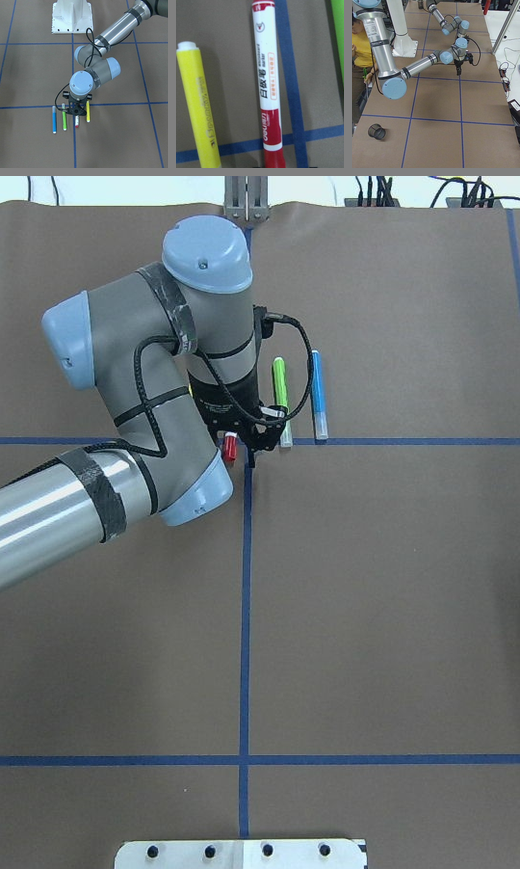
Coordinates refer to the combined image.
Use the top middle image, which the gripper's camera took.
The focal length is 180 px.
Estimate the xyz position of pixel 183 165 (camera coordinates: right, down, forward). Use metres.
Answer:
(-0.065, 0.069, 0.155)

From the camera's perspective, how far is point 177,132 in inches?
5.90

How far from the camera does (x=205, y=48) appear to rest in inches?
5.42

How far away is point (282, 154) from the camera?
14.3cm

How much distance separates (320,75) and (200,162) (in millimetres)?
118

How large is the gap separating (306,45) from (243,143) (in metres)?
0.10

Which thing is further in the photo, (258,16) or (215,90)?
(215,90)

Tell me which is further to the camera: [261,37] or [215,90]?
[215,90]

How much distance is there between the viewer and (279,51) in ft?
0.45

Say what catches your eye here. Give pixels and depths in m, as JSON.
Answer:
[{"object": "red marker", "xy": [267, 85], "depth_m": 0.127}]

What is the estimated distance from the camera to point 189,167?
0.509 feet

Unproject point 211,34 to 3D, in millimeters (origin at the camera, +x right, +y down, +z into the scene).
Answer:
(-37, -37, 136)

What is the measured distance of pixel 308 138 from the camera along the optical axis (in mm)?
152

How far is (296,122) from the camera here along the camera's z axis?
14.9 centimetres

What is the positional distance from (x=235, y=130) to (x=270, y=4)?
10.2 centimetres

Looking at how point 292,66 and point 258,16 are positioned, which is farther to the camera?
point 292,66

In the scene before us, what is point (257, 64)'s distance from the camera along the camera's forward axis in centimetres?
12.9

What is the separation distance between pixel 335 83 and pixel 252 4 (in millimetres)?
89
